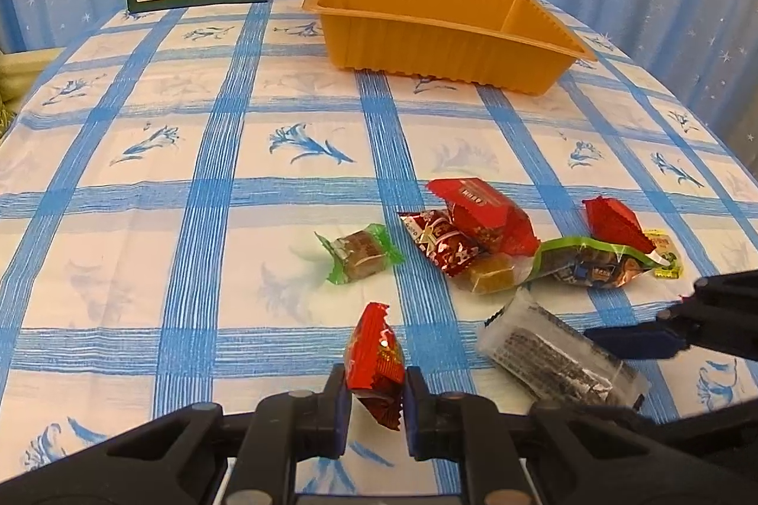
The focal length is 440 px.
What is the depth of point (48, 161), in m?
0.264
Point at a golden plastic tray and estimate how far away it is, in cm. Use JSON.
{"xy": [392, 20], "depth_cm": 32.2}
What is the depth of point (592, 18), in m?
0.765
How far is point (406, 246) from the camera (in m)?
0.251
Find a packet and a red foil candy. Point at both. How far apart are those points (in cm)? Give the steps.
Packet: pixel (365, 253), depth ≈ 22.6 cm
Red foil candy: pixel (372, 354), depth ≈ 13.9 cm
Difference in the image plane ≈ 3.5 cm
Depth difference = 22.6 − 13.9 = 8.7 cm
Distance = √(difference in the image plane² + depth difference²) = √(3.5² + 8.7²) = 9.4 cm
